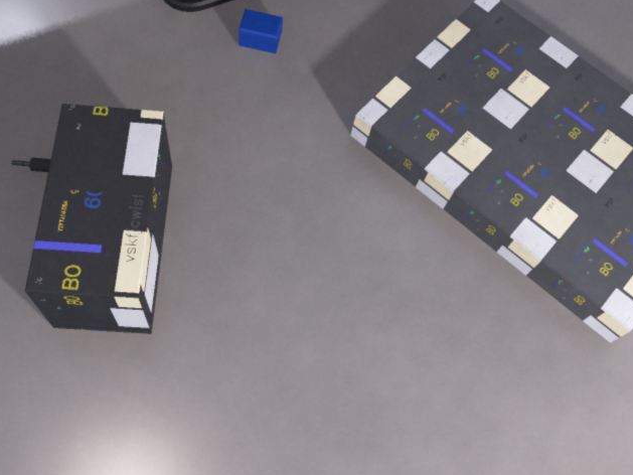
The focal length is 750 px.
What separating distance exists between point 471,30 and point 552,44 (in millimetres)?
65

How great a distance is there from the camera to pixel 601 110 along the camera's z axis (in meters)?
0.574

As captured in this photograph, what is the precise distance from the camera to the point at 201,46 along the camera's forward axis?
59.8cm

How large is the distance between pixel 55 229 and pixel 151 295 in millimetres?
77

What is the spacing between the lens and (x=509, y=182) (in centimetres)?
54.1

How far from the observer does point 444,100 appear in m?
0.564

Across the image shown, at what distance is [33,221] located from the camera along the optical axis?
1.725 feet

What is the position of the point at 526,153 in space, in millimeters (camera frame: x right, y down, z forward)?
(153, -61, 552)

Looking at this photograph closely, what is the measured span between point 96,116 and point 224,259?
0.130 meters

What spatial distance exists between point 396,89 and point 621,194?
0.179m

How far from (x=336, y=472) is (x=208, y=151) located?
247mm

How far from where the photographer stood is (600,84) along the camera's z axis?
58.3 cm

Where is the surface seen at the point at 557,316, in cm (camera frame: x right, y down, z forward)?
(17.0, 5.6, 53.6)

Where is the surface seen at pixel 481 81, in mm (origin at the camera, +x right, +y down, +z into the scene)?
(125, -119, 574)

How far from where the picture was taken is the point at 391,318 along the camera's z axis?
0.524 meters

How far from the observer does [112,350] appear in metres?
0.496

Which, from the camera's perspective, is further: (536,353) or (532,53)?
(532,53)

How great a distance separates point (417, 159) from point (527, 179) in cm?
8.1

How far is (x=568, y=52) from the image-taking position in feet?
1.943
